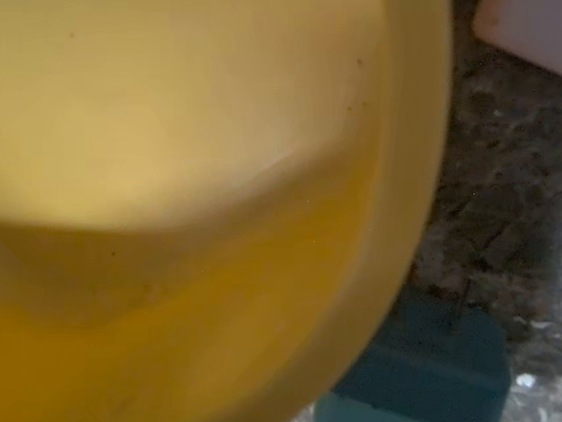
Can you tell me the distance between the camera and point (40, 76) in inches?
4.92

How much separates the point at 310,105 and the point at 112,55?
0.162 ft

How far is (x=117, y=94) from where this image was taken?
0.120 metres

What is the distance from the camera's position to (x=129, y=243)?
135 mm

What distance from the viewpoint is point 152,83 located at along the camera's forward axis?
116 mm

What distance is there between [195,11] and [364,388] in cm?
8.8

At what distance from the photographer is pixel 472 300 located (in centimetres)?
11.0

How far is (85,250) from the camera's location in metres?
0.140

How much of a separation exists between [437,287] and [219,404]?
0.212 ft

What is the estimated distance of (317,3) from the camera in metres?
0.096

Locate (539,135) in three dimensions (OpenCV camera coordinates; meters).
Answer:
(0.060, -0.016, 0.091)

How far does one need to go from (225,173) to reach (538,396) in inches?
3.97

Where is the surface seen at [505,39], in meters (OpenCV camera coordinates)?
(0.038, -0.027, 0.066)

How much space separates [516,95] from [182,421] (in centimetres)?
8.7

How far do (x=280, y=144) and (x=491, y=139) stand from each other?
0.168ft

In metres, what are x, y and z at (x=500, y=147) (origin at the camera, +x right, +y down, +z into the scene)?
(0.052, -0.014, 0.095)

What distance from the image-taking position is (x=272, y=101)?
0.107 meters

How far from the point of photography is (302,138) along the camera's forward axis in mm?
108
